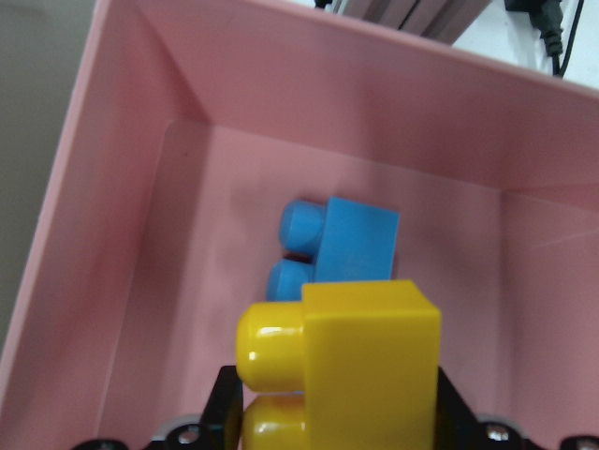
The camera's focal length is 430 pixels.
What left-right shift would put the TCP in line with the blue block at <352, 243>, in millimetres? right 13 mm
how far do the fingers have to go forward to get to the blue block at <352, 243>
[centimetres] 6.7 cm
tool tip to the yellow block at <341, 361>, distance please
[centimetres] 4.2 cm
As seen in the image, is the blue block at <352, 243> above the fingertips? yes
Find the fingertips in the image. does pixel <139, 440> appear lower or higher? lower
